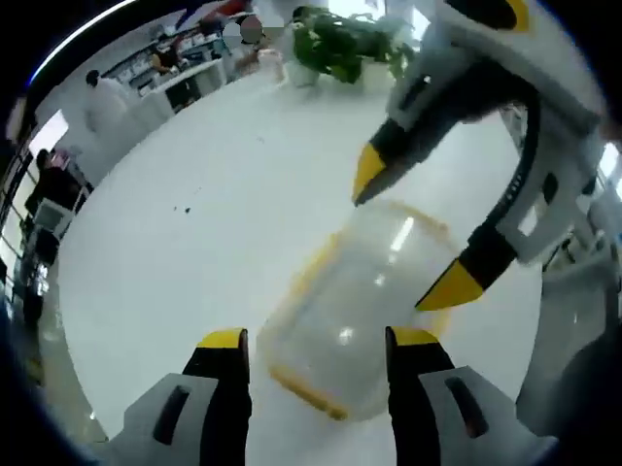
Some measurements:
Q: Of the point at <321, 148> and the point at <359, 116>, which is a longer way from the camera? Reply in plain English.
A: I'd go with the point at <359, 116>.
Q: Does the point at <281, 132> lie farther from the camera than the point at <283, 216>?
A: yes
Q: Determine the distance from the point at <383, 70> to the point at <283, 216>. (in inches) Reply in plain English.
A: ~19.5 inches
Q: Tell me if the point at <268, 63> is farther away than the point at <249, 195>.
A: yes
Q: How far does the camera sit from the point at <383, 70>, in inches? Reply in plain English.
A: Depth: 16.0 inches.
